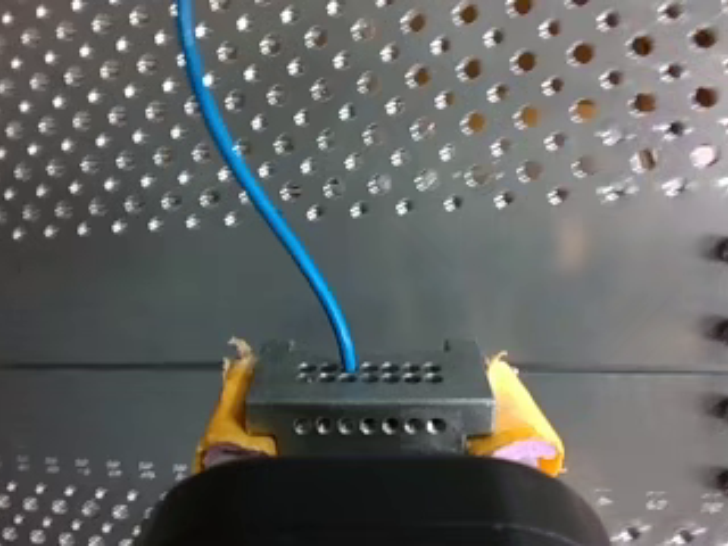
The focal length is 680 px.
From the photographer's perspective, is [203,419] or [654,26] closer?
[654,26]

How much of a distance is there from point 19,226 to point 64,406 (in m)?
0.10

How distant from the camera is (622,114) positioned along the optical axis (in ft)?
0.82

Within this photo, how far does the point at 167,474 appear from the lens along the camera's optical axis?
0.34 meters

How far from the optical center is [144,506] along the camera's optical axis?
1.152 ft

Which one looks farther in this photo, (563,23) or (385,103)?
(385,103)

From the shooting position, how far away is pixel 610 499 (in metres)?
0.28

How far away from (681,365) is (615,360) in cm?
2.3

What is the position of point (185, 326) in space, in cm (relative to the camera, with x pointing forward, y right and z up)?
(32.3, -8.5, -2.5)

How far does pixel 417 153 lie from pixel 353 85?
3.8cm

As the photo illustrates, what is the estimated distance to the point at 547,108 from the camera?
0.26 meters

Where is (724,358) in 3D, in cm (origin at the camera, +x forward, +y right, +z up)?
(25.5, 13.3, -3.2)

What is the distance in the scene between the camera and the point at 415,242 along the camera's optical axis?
0.28 m

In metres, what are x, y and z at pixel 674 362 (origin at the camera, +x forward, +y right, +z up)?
(0.260, 0.117, -0.034)

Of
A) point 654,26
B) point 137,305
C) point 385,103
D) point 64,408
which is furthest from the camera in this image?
point 64,408

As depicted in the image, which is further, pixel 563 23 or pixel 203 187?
pixel 203 187

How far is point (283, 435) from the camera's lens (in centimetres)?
11.0

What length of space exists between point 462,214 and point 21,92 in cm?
21.6

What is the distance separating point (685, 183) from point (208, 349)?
0.21 m

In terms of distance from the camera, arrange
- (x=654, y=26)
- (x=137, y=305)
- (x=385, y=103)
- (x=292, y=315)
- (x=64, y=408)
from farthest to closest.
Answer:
(x=64, y=408) > (x=137, y=305) > (x=292, y=315) > (x=385, y=103) > (x=654, y=26)

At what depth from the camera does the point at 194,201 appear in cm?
30.9

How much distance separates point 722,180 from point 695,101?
29 mm

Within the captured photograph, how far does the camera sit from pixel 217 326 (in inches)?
12.51
